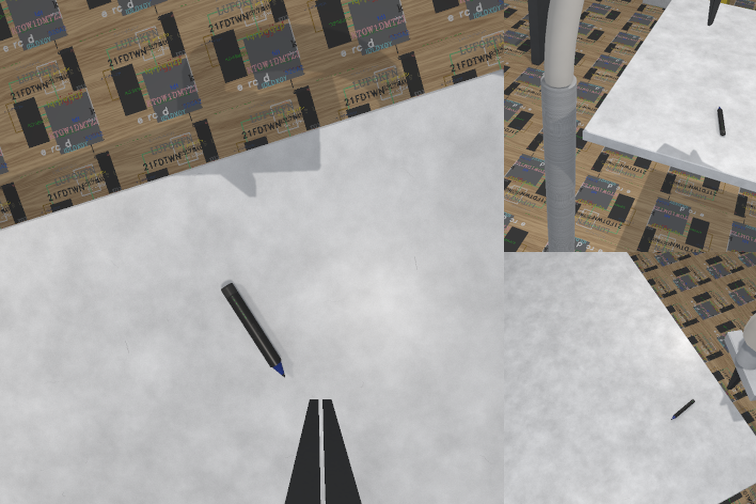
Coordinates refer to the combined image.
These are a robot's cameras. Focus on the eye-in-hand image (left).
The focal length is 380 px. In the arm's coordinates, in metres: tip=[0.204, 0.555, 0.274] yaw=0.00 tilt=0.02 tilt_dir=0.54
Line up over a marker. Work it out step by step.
Marker: at (253, 328)
Going straight down, the gripper lands at: (313, 268)
Offset right in the picture ~ -0.059 m
Offset up in the picture ~ -0.053 m
Picture right, in the arm's axes = (cos(yaw), sin(yaw)) = (cos(0.00), sin(0.00)) = (1.000, 0.000)
Picture up, in the arm's axes = (-sin(yaw), cos(yaw)) = (0.000, 1.000)
Move = offset right * picture right + offset up * picture up = -0.059 * (1.000, 0.000) + (-0.053) * (0.000, 1.000) = (-0.059, -0.053) m
Goal = tip + move = (0.204, 0.555) + (-0.059, -0.053) = (0.145, 0.502) m
Length of the move = sqrt((-0.059)**2 + (-0.053)**2) = 0.079 m
Lined up already (within 0.02 m)? 0.079 >= 0.02, so no
